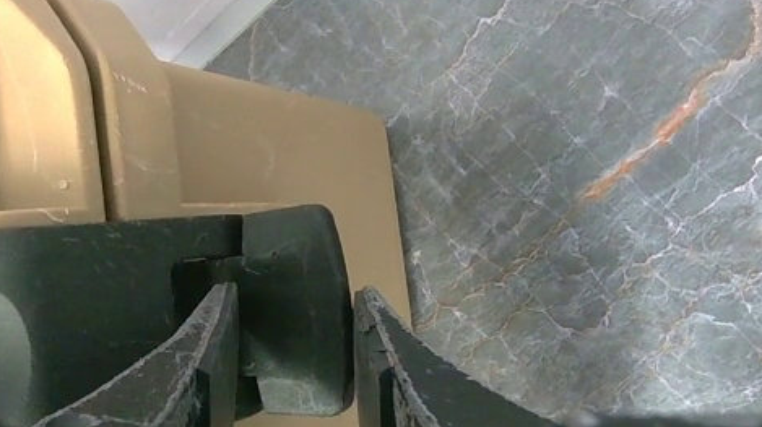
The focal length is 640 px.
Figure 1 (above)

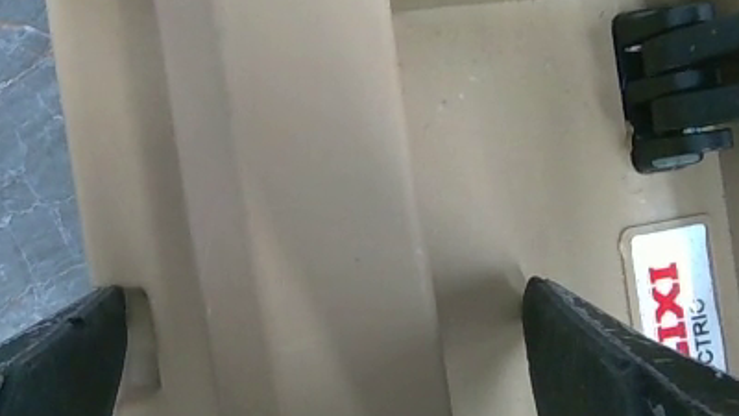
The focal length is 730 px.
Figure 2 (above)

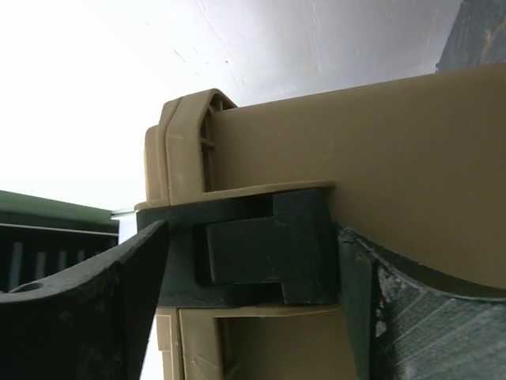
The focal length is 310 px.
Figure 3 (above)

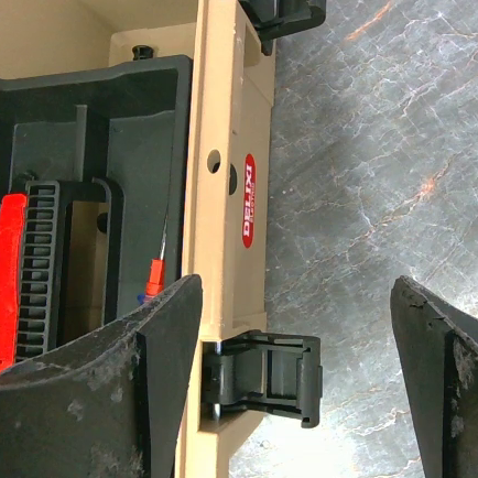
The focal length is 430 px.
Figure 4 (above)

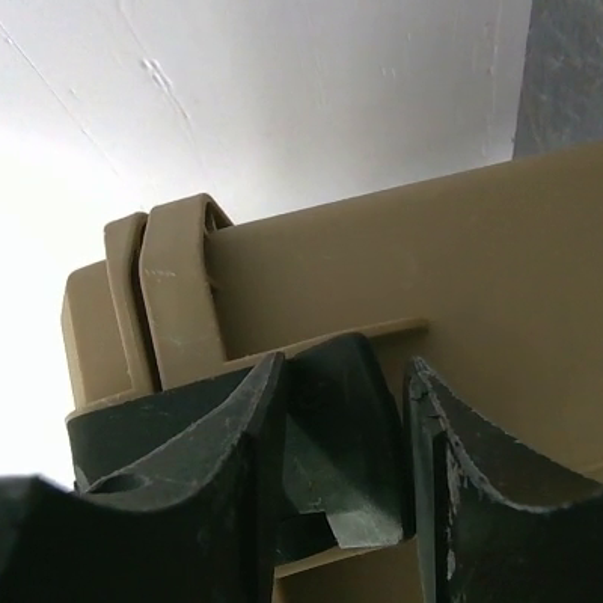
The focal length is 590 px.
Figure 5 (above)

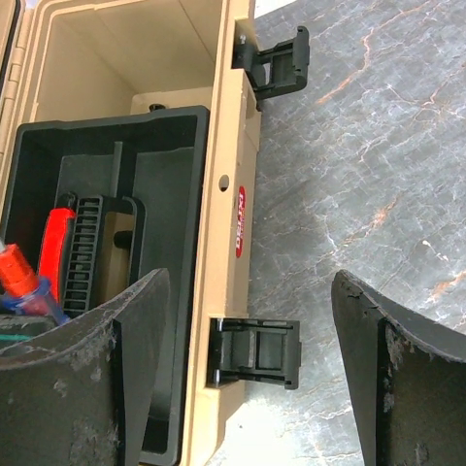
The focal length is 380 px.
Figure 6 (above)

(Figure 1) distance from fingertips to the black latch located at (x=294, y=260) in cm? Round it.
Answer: Around 1 cm to the black latch located at (x=294, y=260).
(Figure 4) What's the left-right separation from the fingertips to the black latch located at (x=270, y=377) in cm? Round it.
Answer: Approximately 2 cm left.
